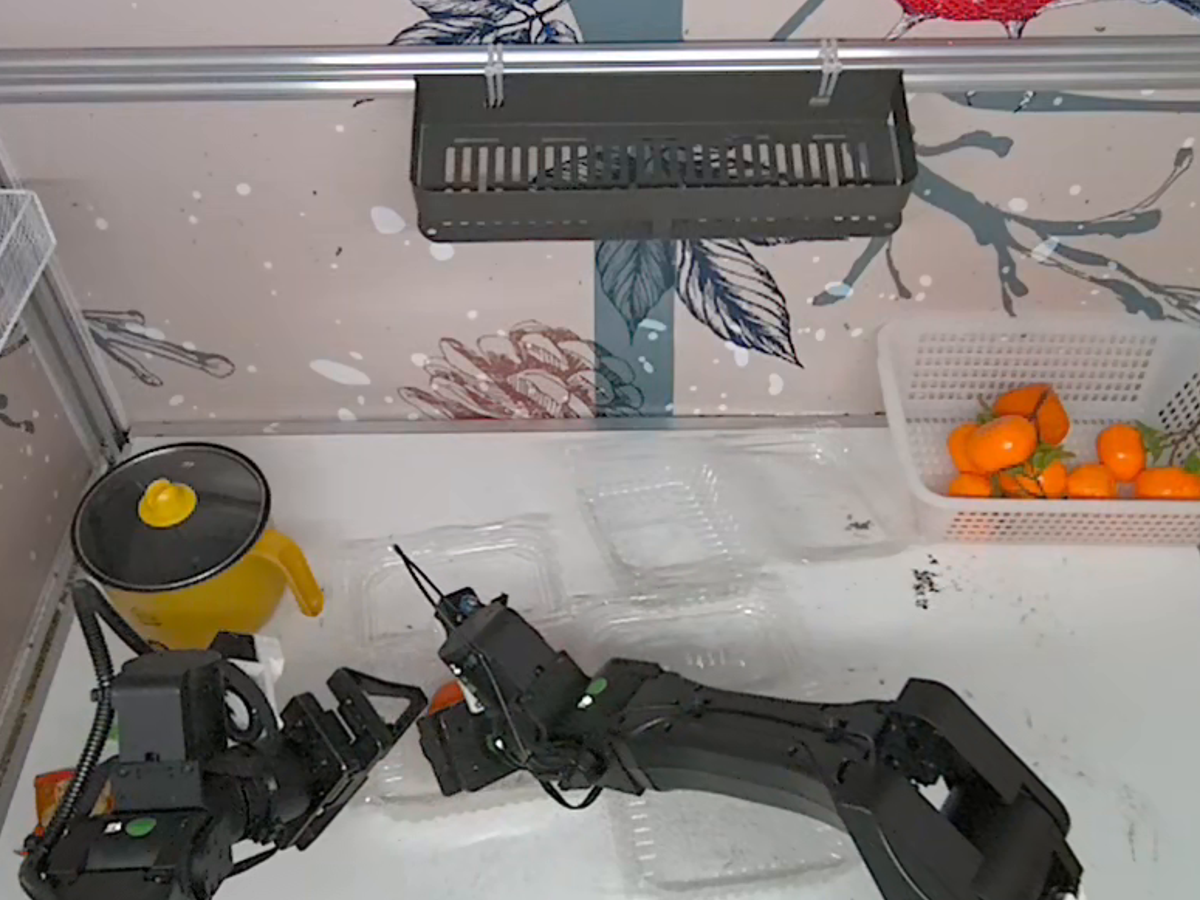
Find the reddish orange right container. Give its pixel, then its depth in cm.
(1042, 405), 114.3 cm
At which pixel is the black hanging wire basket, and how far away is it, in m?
(802, 152), 0.956 m
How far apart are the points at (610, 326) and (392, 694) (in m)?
0.542
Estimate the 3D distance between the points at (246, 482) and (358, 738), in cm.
37.8
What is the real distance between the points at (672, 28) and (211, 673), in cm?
65.5
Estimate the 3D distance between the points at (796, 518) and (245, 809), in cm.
64.7
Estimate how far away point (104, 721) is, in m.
0.650
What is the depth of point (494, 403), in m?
1.264
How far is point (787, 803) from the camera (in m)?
0.621
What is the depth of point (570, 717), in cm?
73.4
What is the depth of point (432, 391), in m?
1.246
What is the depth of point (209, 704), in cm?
67.4
